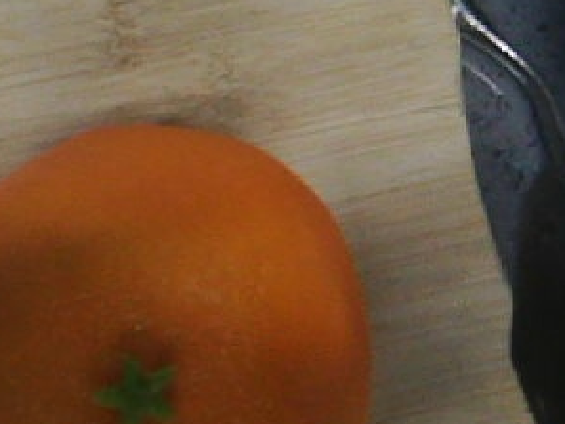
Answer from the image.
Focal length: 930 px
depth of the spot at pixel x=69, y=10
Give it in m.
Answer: Roughly 0.188 m.
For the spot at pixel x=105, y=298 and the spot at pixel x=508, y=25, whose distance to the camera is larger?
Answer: I think the spot at pixel x=508, y=25.
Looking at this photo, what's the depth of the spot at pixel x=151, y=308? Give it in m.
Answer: Maybe 0.132 m.
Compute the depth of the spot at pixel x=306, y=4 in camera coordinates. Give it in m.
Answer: Close to 0.195 m.
